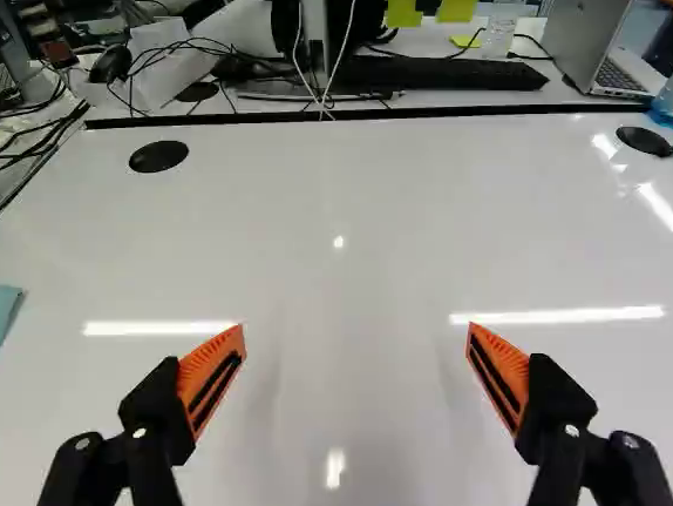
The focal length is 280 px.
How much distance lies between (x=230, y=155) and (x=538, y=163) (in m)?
0.48

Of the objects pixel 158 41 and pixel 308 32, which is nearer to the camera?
pixel 308 32

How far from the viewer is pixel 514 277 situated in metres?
0.29

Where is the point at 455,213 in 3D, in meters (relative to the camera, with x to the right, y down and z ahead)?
(0.154, -0.051, 0.359)

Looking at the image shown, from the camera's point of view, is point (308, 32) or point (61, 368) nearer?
point (61, 368)

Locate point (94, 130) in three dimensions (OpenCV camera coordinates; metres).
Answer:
(-0.429, -0.215, 0.525)

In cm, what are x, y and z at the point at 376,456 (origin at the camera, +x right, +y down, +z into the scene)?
(2.9, 14.7, 19.2)

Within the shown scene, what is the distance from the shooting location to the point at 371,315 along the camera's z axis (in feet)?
0.88

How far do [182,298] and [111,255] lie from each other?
0.12 meters

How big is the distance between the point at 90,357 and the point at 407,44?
2.972 feet

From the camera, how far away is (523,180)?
0.40 metres

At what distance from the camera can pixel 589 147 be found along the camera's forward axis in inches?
17.52

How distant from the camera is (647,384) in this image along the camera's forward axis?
0.696ft

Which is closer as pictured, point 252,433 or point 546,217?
point 252,433

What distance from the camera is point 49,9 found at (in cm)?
58.0

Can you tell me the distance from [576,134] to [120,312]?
2.318 feet

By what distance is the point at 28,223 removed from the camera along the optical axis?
378mm

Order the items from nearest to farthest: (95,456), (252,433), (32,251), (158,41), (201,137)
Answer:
(95,456) < (252,433) < (32,251) < (201,137) < (158,41)

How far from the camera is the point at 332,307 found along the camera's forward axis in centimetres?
27.5

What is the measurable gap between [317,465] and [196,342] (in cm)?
14.8

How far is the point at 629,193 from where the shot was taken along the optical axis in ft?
1.21

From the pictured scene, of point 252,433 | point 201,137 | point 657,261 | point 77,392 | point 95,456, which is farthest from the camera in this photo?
point 201,137

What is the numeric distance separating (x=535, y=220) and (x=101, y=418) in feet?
1.59
